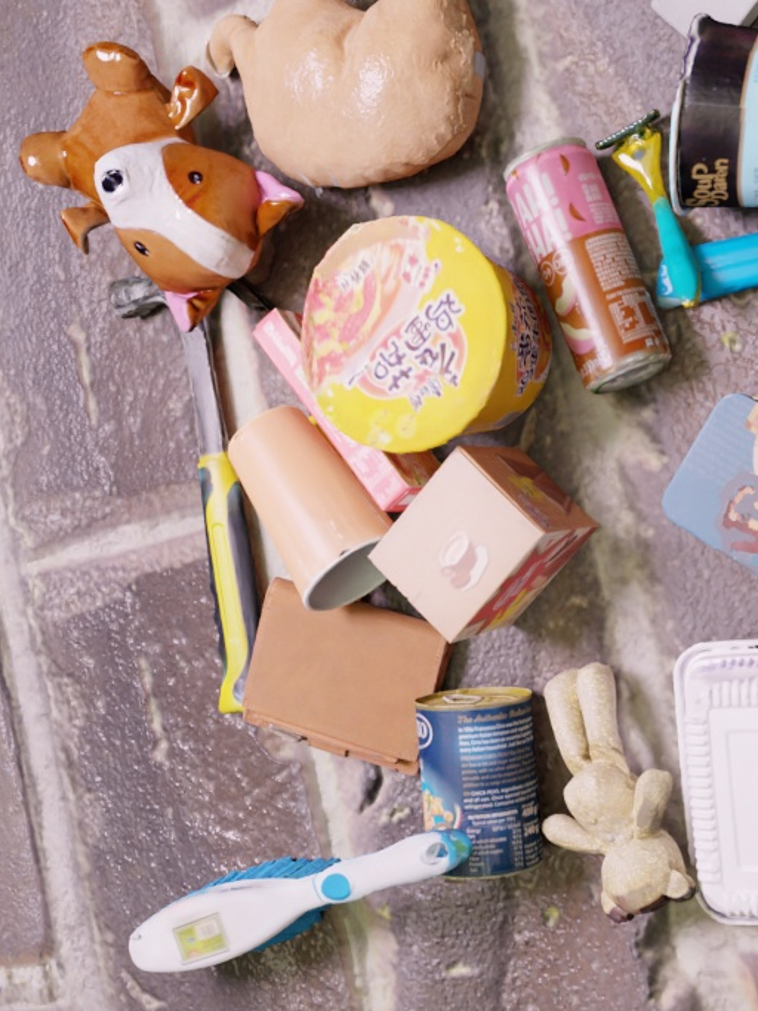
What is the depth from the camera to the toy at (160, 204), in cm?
90.3
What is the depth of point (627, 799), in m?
0.798
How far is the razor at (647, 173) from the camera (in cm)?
80.6
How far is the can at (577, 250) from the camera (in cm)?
82.2
